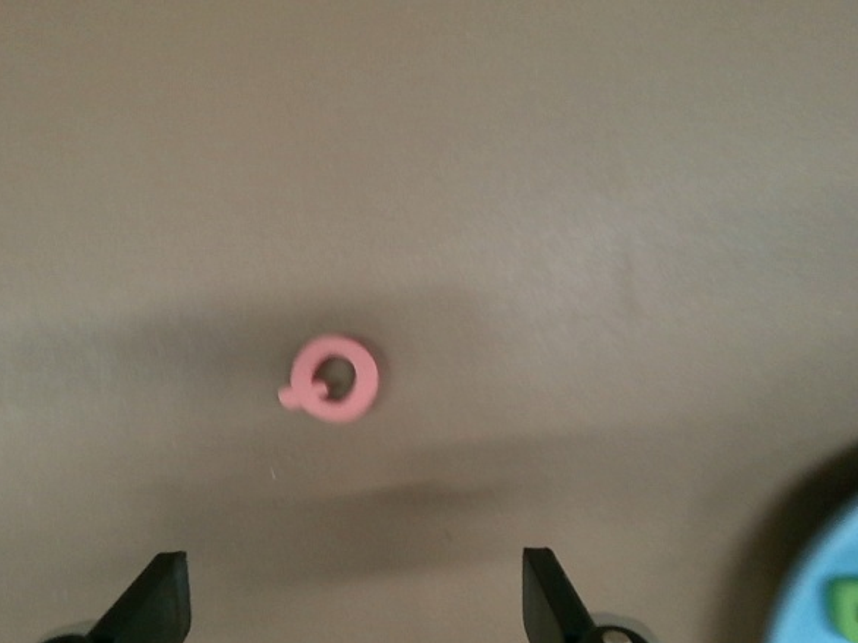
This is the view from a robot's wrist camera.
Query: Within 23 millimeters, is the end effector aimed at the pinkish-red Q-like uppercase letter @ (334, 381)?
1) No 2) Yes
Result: 1) No
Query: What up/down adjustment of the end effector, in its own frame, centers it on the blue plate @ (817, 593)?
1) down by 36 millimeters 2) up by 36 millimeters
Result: 1) down by 36 millimeters
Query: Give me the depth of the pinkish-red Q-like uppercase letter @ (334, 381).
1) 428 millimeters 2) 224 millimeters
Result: 2) 224 millimeters
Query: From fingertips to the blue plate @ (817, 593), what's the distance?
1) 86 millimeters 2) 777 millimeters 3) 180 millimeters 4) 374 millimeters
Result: 3) 180 millimeters
